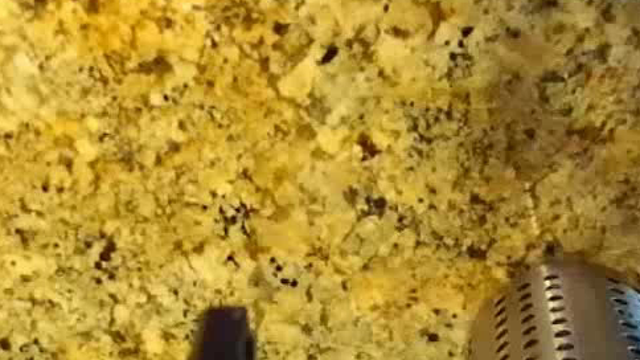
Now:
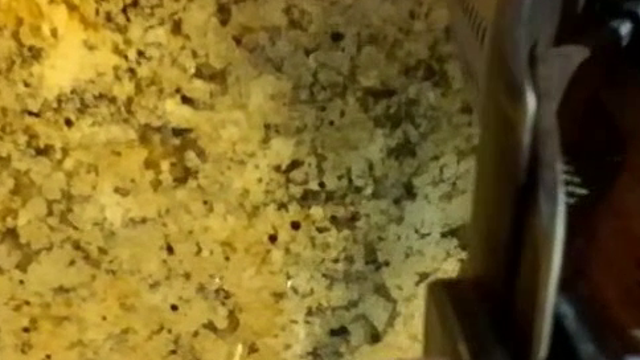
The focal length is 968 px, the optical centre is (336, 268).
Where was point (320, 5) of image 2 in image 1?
[381, 351]
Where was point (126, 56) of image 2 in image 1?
out of view
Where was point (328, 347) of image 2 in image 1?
out of view
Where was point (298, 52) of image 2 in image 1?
out of view
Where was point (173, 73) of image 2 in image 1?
out of view
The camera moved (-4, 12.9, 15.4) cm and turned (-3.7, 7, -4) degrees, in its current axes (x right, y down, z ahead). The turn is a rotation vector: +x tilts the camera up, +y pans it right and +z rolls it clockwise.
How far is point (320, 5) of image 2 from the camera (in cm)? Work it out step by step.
Same point in image 1: (381, 351)
Lens distortion: small
Without the rotation = (381, 351) rotated by (3.7, -7, 4) degrees = (259, 287)
Parallax in y = 287 - 5 = 282 px
Pixels from centre = 287 - 268 = 19 px
Depth = (focal length * move down - pixels from centre * move ahead) / parallax = (968 * 12.9 - 19 * 15.4) / 282 = (12487.2 - 292.6) / 282 = 12194.6 / 282 = 43.2 cm
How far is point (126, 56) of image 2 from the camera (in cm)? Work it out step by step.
Same point in image 1: out of view, so can't triangulate
Estimated depth ~ 44.4 cm
